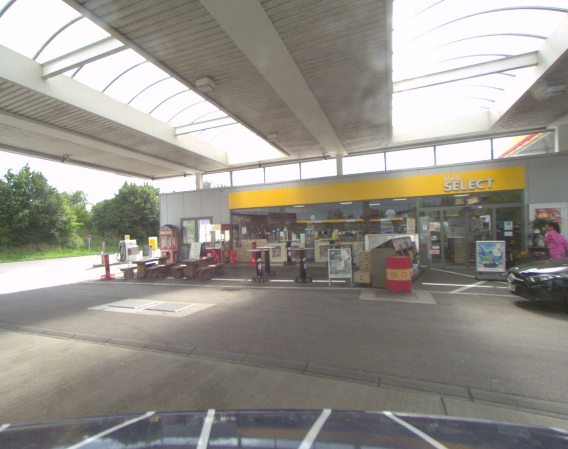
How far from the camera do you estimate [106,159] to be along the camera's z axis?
43.3ft

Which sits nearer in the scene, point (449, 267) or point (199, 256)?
point (449, 267)

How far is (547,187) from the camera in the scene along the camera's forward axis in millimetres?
14013

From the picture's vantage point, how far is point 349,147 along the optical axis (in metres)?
14.6

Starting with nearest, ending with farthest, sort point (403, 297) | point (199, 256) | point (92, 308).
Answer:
point (92, 308) < point (403, 297) < point (199, 256)

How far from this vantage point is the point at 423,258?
14.2 metres

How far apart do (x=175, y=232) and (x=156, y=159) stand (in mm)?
5049

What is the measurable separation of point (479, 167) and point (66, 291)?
52.1 ft

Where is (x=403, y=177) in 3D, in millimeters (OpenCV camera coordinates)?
(4548, -1880, 15216)

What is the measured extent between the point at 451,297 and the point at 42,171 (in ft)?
118

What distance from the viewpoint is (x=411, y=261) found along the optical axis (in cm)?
1160

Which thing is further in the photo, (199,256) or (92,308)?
(199,256)

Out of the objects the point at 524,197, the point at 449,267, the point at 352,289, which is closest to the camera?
the point at 352,289

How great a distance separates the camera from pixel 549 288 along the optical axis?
746 cm

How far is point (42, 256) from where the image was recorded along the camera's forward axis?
26760 millimetres

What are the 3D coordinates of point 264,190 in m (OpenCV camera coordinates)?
(-1.08, -1.65, 16.75)

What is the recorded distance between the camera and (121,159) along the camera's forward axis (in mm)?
13335

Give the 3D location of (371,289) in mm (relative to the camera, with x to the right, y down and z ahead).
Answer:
(2348, 1853, 10442)

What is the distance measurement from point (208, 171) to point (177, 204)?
2.59 metres

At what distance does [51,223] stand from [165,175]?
20.4 meters

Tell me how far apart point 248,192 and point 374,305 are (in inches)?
390

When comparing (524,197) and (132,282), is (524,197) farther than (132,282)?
Yes

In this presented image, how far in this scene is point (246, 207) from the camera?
55.6ft
